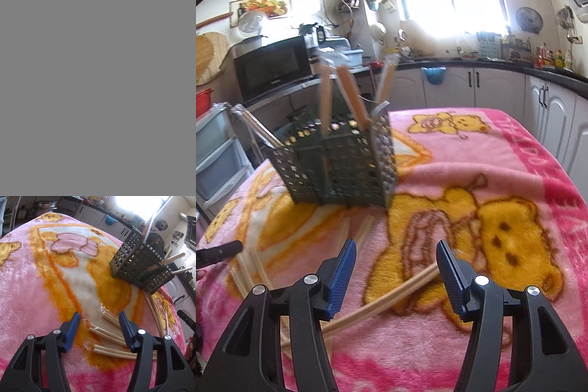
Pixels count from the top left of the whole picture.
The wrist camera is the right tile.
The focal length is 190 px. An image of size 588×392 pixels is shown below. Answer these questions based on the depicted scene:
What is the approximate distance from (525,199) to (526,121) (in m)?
1.288

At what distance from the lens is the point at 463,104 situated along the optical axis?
4.121 ft

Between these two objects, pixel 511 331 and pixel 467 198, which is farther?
pixel 467 198

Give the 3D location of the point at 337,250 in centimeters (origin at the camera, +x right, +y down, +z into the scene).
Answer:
(-6.3, 6.3, 20.1)

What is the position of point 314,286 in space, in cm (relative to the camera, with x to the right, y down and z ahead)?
(-3.5, 4.0, 7.1)

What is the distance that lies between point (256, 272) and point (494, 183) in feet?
1.165

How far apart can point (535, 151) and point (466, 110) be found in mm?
306

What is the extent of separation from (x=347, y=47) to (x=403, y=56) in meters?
0.544

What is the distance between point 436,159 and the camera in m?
0.312

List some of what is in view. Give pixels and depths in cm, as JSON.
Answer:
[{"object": "pink bear-print blanket", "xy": [503, 157], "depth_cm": 28.5}, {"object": "dark perforated basket", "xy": [339, 168], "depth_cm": 21.4}]

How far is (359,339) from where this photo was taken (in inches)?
4.74

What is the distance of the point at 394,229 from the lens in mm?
212

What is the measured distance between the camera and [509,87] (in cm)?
98.5

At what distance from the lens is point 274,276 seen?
0.181m

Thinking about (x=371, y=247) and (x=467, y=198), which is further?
(x=467, y=198)

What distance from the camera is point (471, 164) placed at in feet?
0.857

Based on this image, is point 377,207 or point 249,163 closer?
point 377,207

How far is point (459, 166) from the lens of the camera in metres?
0.262
